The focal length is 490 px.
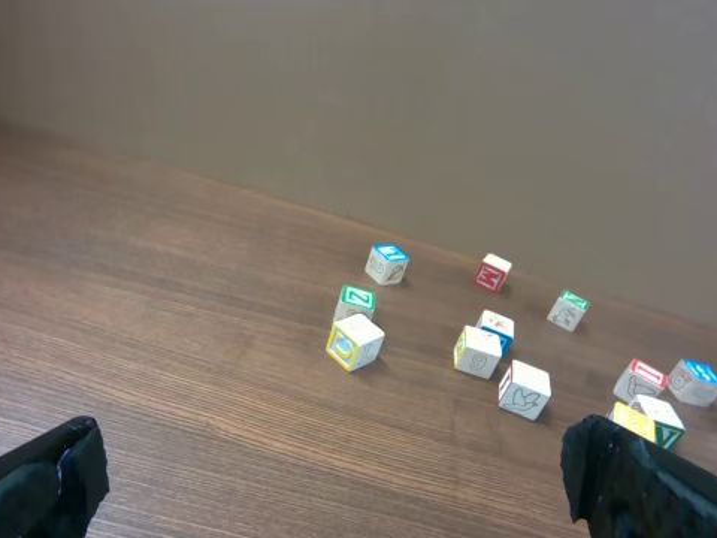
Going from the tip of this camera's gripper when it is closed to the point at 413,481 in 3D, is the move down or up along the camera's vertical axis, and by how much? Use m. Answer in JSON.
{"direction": "down", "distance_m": 0.100}

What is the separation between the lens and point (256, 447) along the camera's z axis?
0.966 ft

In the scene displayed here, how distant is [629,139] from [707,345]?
0.27 metres

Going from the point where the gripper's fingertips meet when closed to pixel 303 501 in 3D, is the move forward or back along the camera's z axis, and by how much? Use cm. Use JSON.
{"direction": "forward", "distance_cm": 17.8}

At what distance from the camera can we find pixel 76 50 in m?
0.57

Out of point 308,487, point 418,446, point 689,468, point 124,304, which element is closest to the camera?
point 689,468

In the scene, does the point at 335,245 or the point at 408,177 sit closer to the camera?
the point at 335,245

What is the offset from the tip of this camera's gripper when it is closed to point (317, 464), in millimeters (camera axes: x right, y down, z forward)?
(-22, 86, 201)

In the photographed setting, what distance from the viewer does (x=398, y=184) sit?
0.61 metres

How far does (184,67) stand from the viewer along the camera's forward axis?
0.57 metres

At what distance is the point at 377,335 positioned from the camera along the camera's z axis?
0.38m

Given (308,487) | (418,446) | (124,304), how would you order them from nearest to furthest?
(308,487) → (418,446) → (124,304)

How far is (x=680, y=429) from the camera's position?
371mm

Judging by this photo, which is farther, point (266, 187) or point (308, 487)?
point (266, 187)

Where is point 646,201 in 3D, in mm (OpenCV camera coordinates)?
(342, -81, 583)

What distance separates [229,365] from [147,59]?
0.42 metres

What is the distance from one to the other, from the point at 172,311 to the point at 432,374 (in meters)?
0.22

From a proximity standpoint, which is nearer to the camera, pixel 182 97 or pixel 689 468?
pixel 689 468

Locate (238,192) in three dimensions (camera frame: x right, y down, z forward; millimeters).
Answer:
(-154, -99, 617)

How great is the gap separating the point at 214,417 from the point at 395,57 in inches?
16.71

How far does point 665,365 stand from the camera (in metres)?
0.52

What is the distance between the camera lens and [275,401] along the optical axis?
331 mm

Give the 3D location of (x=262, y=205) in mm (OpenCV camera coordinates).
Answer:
(-120, -79, 601)

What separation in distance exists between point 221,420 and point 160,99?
444mm

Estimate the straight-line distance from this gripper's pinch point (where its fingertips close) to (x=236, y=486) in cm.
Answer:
20.5

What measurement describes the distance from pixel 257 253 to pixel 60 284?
0.18 meters

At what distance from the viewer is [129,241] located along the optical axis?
1.477ft
